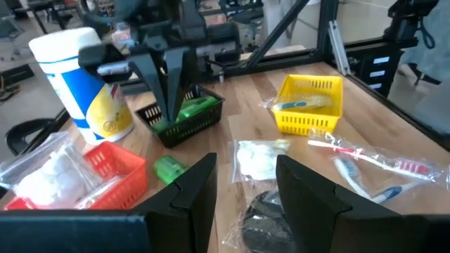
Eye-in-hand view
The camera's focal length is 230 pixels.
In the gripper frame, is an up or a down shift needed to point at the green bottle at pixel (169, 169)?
down
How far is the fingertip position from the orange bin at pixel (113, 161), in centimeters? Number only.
34.4
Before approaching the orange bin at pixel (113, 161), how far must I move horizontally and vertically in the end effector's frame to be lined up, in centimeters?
left 20.3; down 12.9
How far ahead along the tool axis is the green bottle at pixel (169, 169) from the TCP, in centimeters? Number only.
21.3
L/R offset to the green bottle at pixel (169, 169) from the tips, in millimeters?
left 99
